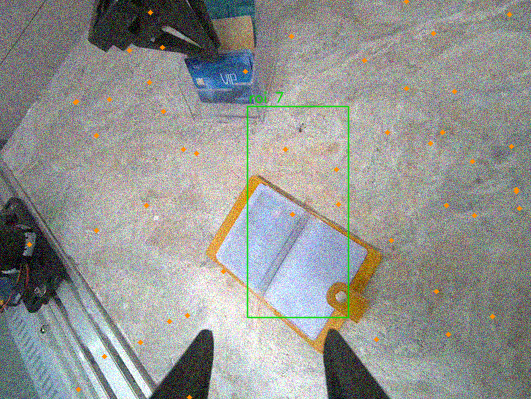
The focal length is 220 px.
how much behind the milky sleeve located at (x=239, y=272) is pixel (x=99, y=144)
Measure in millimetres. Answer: 138
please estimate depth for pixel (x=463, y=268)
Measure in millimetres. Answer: 193
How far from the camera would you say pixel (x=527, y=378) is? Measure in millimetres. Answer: 163
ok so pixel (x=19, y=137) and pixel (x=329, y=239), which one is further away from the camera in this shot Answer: pixel (x=19, y=137)
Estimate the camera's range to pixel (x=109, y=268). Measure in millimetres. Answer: 305
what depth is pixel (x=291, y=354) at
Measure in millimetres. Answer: 212
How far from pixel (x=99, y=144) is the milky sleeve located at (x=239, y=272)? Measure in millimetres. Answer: 325
